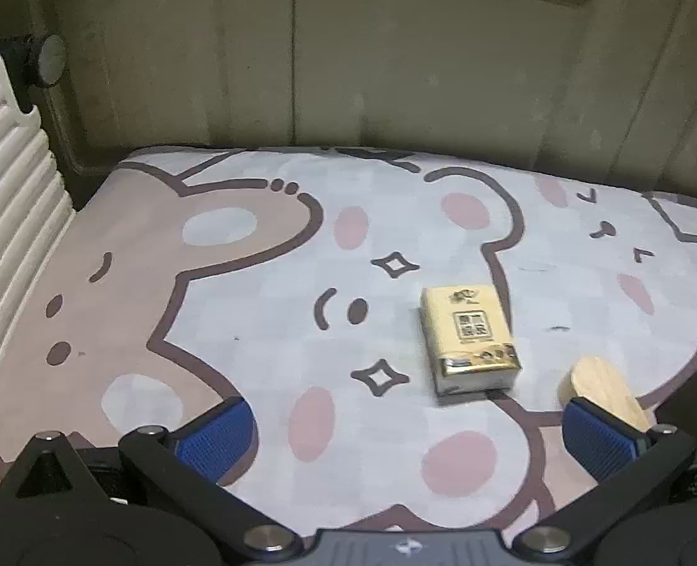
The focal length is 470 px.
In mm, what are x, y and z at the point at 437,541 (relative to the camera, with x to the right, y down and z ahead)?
(12, 37, 60)

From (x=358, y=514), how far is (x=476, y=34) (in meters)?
0.407

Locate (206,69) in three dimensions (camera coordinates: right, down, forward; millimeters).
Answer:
(-150, -216, 436)

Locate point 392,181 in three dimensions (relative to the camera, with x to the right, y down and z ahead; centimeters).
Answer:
(4.1, -9.8, 44.8)

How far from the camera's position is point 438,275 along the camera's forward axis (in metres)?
0.377

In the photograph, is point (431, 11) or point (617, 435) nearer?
point (617, 435)

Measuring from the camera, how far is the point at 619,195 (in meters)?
0.459

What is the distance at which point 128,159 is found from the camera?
0.481 meters

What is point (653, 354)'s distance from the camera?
0.334m

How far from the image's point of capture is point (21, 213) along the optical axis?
13.67 inches

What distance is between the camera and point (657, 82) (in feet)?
1.270

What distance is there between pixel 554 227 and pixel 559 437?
21.4 centimetres

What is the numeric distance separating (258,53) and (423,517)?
0.421 meters

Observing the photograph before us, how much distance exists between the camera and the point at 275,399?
305 millimetres

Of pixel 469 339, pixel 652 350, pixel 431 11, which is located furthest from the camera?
pixel 431 11

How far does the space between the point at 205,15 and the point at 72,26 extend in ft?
0.526

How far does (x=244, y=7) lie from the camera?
0.385 m

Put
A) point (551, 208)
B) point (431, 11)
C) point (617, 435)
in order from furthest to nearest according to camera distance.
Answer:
point (551, 208) > point (431, 11) > point (617, 435)

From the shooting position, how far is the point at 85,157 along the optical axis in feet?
1.687

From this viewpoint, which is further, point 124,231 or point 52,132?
point 52,132

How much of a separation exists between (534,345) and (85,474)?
0.325 meters

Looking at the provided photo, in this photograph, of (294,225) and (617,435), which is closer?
(617,435)

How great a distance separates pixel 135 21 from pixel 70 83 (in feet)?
0.390
